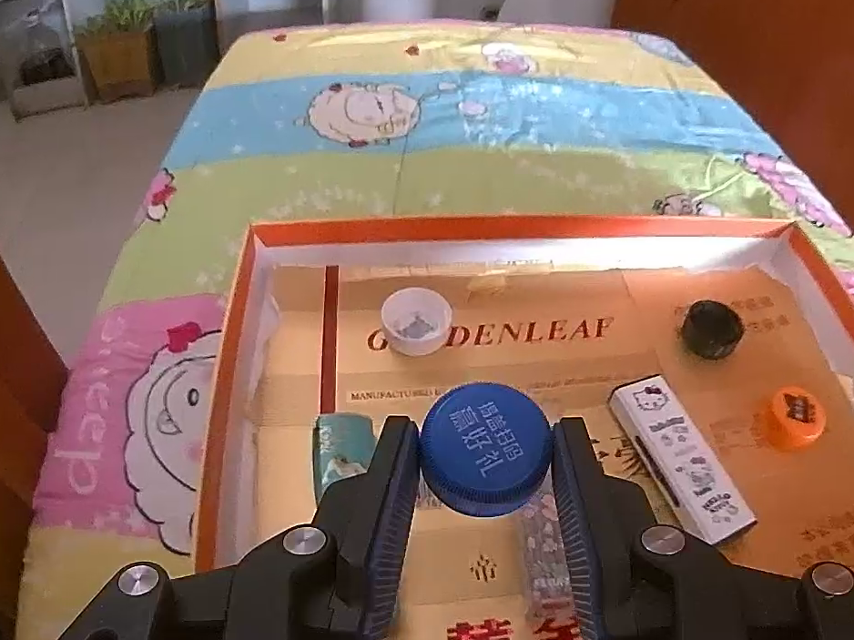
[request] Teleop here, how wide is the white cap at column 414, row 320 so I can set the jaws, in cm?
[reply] Somewhere near 3.1 cm.
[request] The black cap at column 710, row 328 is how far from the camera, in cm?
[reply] The depth is 25.7 cm.
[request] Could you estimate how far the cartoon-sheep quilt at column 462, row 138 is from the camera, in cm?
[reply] Depth: 37.9 cm.
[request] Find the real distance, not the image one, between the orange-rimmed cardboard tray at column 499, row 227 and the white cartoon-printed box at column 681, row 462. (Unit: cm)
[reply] Approximately 13.7 cm.
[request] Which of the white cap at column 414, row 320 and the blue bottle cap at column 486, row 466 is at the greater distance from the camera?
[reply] The white cap is farther.
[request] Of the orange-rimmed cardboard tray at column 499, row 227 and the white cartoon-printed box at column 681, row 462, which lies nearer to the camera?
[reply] the white cartoon-printed box
